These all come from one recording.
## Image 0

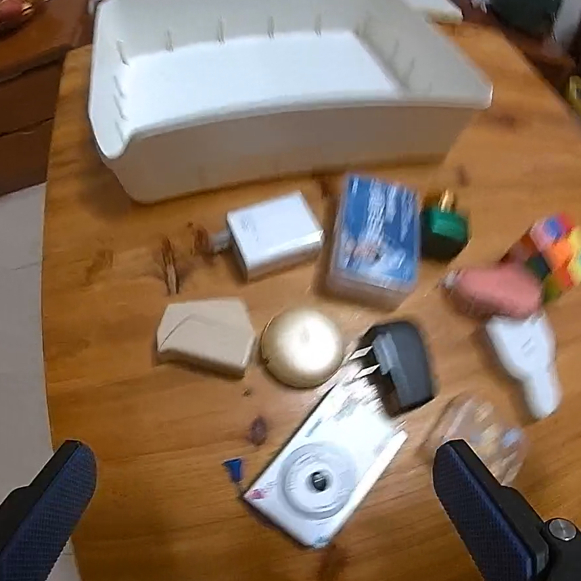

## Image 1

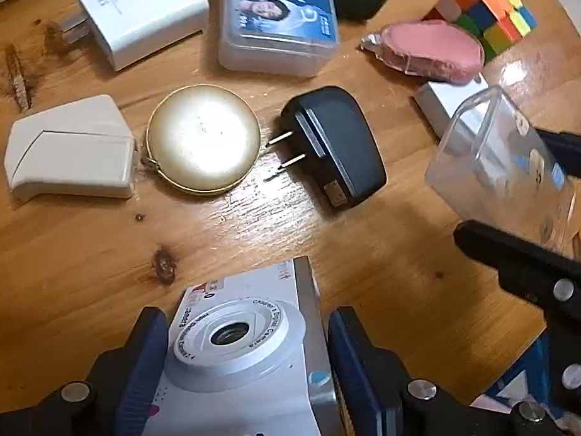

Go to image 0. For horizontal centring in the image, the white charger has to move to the left.
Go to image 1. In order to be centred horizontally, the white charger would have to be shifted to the right.
